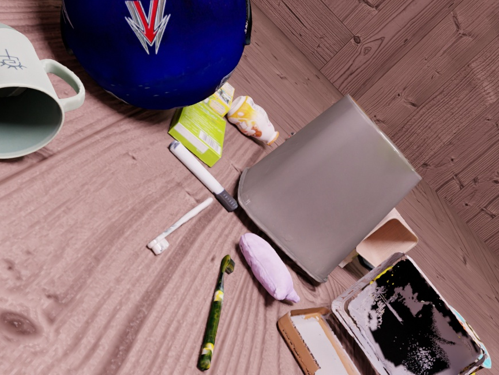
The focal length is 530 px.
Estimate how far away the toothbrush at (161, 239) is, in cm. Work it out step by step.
Edges: (149, 249), (213, 198)
Actual span across the view ~ 9.7 cm
Span in the image = sqrt((213 - 149)**2 + (249 - 198)**2) = 82 px
Depth = focal length * actual span / span in the image = 530 * 9.7 / 82 = 62.7 cm
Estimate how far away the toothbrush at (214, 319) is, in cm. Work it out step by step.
Edges: (230, 255), (201, 370)
Actual span across the view ~ 12.6 cm
Span in the image = sqrt((230 - 201)**2 + (370 - 255)**2) = 119 px
Depth = focal length * actual span / span in the image = 530 * 12.6 / 119 = 56.1 cm
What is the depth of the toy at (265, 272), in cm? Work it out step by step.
Edges: (244, 234), (294, 303)
Actual span across the view ~ 10.9 cm
Span in the image = sqrt((294 - 244)**2 + (303 - 234)**2) = 85 px
Depth = focal length * actual span / span in the image = 530 * 10.9 / 85 = 68.0 cm
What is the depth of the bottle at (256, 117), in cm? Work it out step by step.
Edges: (232, 103), (275, 140)
Actual span across the view ~ 11.4 cm
Span in the image = sqrt((275 - 232)**2 + (140 - 103)**2) = 57 px
Depth = focal length * actual span / span in the image = 530 * 11.4 / 57 = 106.0 cm
